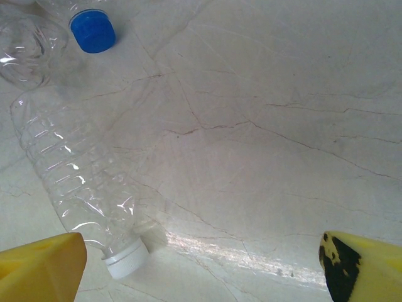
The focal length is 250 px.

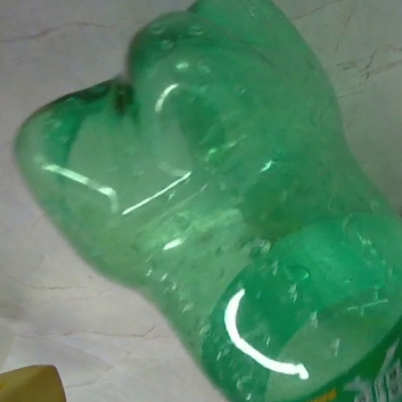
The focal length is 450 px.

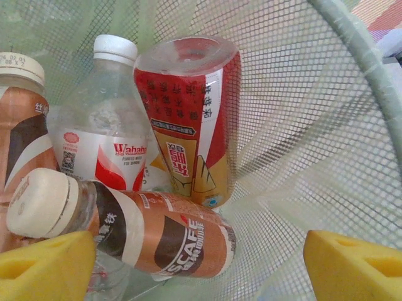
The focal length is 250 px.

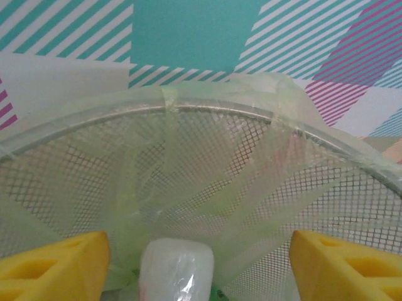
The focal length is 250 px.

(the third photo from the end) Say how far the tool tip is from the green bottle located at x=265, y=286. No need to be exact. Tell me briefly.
roughly 25 millimetres

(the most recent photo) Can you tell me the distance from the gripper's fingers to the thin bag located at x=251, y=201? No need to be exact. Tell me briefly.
approx 105 millimetres

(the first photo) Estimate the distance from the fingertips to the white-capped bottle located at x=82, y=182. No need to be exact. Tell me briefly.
125 millimetres from the fingertips.

